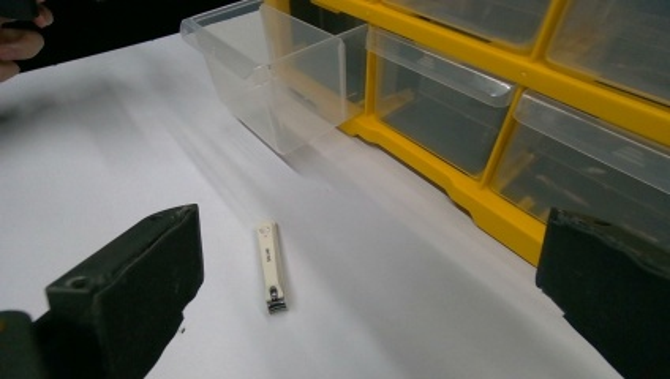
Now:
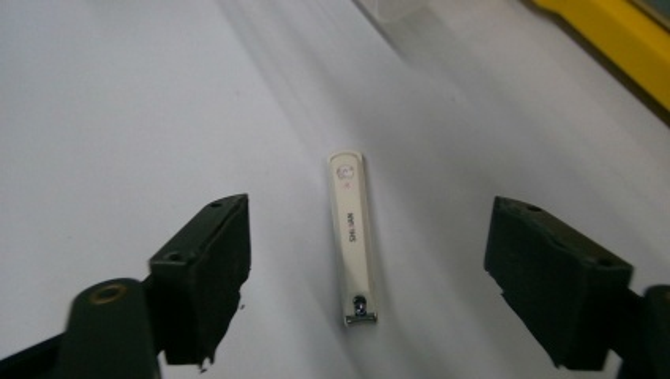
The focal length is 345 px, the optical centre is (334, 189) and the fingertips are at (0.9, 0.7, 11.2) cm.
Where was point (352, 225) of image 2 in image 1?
[268, 253]
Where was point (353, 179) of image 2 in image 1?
[269, 233]
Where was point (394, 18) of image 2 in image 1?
[288, 151]
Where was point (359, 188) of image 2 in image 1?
[273, 237]
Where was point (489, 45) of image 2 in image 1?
[345, 162]
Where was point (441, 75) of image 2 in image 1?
[320, 178]
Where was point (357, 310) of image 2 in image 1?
[272, 296]
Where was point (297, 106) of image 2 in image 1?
[236, 203]
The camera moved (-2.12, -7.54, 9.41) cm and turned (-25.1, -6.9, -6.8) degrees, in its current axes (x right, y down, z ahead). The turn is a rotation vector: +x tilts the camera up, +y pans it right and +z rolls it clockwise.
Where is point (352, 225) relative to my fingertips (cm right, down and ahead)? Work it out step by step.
Same point in image 1: (268, 253)
Lens distortion: small
With the camera's turn undone = (268, 253) rotated by (25.1, 6.9, 6.8) degrees = (312, 94)
Parallax in y = 94 - 225 = -131 px
Pixels from centre = 94 - 189 = -95 px
Depth = (focal length * move down - pixels from centre * move ahead) / parallax = (345 * (-7.54) - (-95) * 9.41) / (-131) = (-2601.3 - (-893.95)) / (-131) = -1707.35 / (-131) = 13.0 cm
Right of the camera = (x - centre x) * depth / focal length = (352 - 334) * 13.0 / 345 = 0.7 cm
Down from the camera = (y - centre y) * depth / focal length = (225 - 189) * 13.0 / 345 = 1.4 cm
Offset = (right, down, depth) - fingertips = (0.7, 1.4, 13.0) - (0.9, 0.7, 11.2) = (-0.2, 0.7, 1.8) cm
Between the fingers? no
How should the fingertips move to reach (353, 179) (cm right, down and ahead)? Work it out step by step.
Same point in image 1: (269, 233)
Lens distortion: small
With the camera's turn undone = (269, 233) rotated by (25.1, 6.9, 6.8) degrees = (314, 73)
Parallax in y = 73 - 179 = -106 px
Pixels from centre = 73 - 189 = -116 px
Depth = (focal length * move down - pixels from centre * move ahead) / parallax = (345 * (-7.54) - (-116) * 9.41) / (-106) = (-2601.3 - (-1091.56)) / (-106) = -1509.74 / (-106) = 14.2 cm
Right of the camera = (x - centre x) * depth / focal length = (353 - 334) * 14.2 / 345 = 0.8 cm
Down from the camera = (y - centre y) * depth / focal length = (179 - 189) * 14.2 / 345 = -0.4 cm
Offset = (right, down, depth) - fingertips = (0.8, -0.4, 14.2) - (0.9, 0.7, 11.2) = (-0.1, -1.1, 3.0) cm
Between the fingers? no
